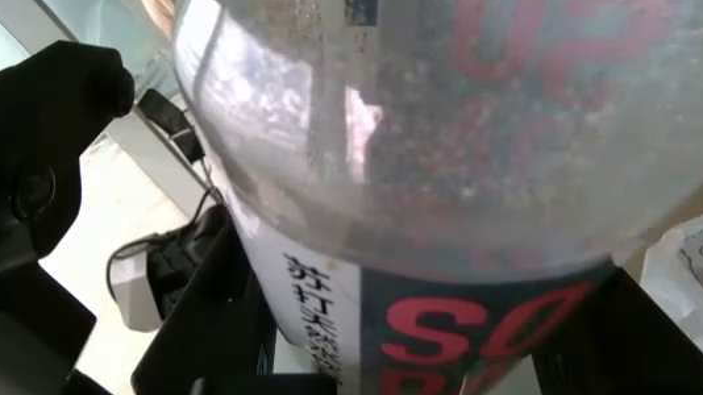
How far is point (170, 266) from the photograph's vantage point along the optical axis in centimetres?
52.6

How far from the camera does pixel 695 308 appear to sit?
0.393m

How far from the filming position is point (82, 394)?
8.80 inches

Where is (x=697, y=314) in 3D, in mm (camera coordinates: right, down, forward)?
(317, 107, 392)

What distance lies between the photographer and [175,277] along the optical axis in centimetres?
53.4

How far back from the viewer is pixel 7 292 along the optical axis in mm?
164

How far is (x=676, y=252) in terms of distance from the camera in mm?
451

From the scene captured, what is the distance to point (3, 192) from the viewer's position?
0.106m

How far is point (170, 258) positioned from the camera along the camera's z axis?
20.60 inches

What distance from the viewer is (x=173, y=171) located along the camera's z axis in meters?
1.930
